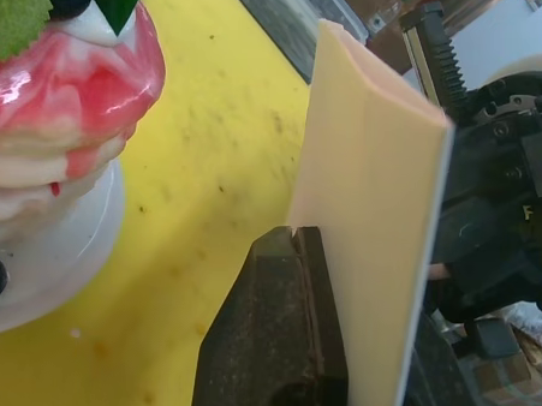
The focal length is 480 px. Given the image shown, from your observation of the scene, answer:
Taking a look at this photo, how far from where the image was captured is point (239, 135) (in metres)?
0.26

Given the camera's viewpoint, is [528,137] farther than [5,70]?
Yes

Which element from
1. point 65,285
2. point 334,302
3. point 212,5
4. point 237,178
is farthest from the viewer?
point 212,5

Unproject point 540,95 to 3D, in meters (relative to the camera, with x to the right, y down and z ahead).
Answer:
(0.080, -0.032, 0.140)

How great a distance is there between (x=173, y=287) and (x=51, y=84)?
0.09 m

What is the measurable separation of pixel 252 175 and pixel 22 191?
5.94 inches

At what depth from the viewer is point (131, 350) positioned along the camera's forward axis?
13.9 cm

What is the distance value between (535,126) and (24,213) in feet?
0.44

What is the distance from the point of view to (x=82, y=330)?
0.430 feet

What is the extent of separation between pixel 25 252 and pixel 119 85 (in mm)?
51

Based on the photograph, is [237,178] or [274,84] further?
[274,84]

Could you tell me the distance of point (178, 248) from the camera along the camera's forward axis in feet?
0.58

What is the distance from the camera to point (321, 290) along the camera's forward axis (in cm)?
6.5

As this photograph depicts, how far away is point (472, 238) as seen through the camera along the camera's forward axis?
137mm

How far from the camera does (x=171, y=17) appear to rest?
27.9 cm

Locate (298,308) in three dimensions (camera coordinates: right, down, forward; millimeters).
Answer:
(4, 14, 62)

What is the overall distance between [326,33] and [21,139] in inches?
2.54

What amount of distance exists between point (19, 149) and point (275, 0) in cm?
40.2

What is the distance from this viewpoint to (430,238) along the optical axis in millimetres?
48

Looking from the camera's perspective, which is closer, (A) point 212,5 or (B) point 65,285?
(B) point 65,285

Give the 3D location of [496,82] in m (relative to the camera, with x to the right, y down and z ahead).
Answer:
(0.074, -0.039, 0.154)

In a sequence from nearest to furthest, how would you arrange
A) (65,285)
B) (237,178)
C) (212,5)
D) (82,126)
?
(82,126)
(65,285)
(237,178)
(212,5)

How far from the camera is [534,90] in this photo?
14.6 centimetres
